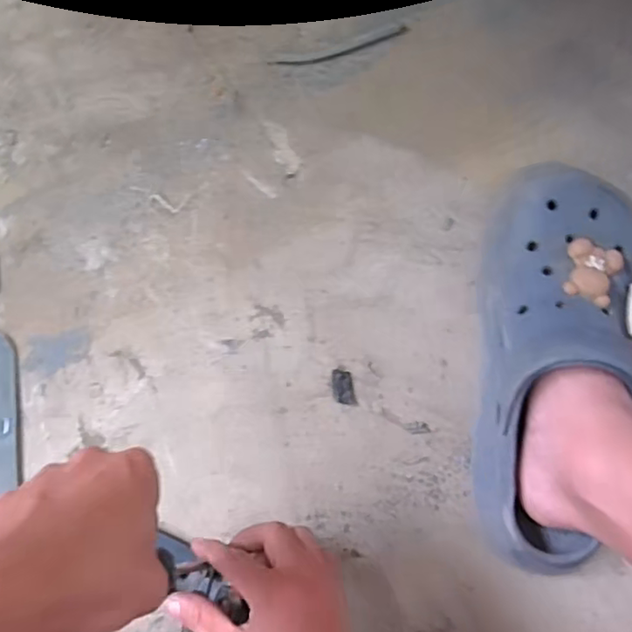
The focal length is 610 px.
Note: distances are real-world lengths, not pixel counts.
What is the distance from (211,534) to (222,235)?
0.225 metres

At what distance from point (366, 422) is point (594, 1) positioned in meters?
0.366

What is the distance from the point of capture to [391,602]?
44.0 centimetres

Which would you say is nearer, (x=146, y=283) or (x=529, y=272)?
(x=529, y=272)

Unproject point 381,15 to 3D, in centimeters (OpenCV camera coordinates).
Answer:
(5.1, -23.6, 48.2)

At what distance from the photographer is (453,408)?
0.450 metres

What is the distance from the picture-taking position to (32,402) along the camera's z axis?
0.474 metres

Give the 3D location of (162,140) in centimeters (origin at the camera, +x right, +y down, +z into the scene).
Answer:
(-12.2, -13.9, 48.9)

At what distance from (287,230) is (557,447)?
0.245 metres

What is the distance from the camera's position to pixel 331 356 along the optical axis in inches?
18.16

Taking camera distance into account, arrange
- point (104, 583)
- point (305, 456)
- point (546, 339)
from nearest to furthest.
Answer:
point (104, 583), point (546, 339), point (305, 456)

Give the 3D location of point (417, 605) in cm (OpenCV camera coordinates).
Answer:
(7.2, 20.6, 43.8)

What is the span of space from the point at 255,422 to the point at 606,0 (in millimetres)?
419

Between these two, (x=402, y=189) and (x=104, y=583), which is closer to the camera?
(x=104, y=583)

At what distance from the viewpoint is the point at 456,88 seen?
0.472 m

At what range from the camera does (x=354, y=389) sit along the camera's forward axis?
1.501 feet

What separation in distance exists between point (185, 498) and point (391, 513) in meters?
0.152

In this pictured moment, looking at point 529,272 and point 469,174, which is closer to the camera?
point 529,272

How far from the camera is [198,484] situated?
1.501 ft

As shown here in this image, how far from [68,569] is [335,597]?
20.7 cm

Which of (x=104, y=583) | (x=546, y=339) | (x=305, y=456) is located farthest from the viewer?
(x=305, y=456)

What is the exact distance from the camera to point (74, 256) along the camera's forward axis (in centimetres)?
48.5

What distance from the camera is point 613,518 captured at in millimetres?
328
